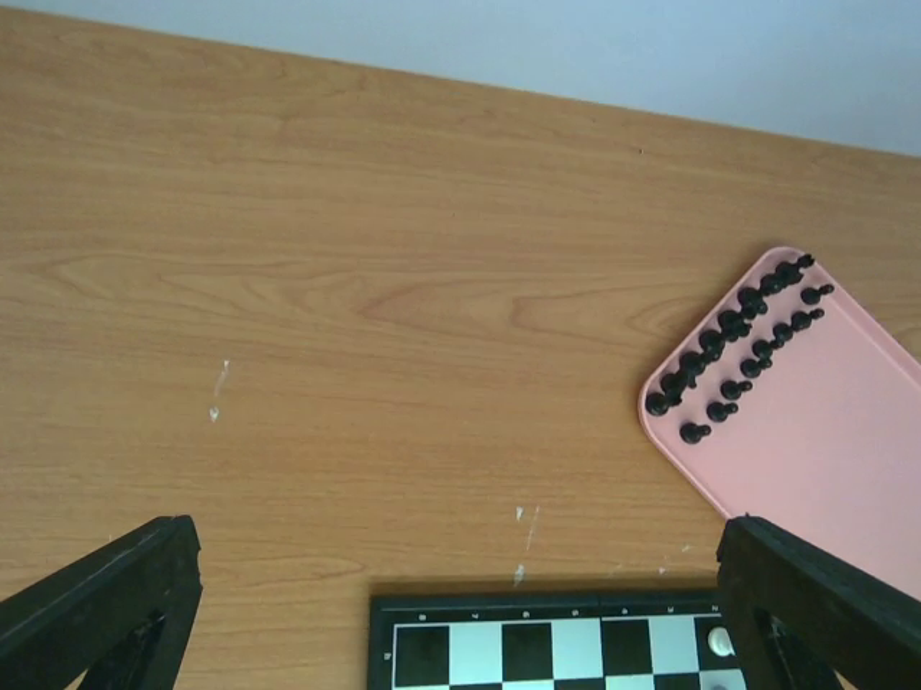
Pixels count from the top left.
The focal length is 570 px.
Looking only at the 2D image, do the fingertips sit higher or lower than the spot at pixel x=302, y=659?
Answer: Higher
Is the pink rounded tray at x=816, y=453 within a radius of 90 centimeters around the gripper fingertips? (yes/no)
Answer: Yes
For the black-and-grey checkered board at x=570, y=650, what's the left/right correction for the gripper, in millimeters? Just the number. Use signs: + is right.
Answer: 68
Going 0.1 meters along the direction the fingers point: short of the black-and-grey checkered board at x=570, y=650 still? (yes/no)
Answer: Yes
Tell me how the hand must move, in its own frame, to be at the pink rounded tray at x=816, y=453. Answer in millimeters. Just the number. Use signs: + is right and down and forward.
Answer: (273, 180, 282)
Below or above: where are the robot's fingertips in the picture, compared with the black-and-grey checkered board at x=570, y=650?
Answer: Above
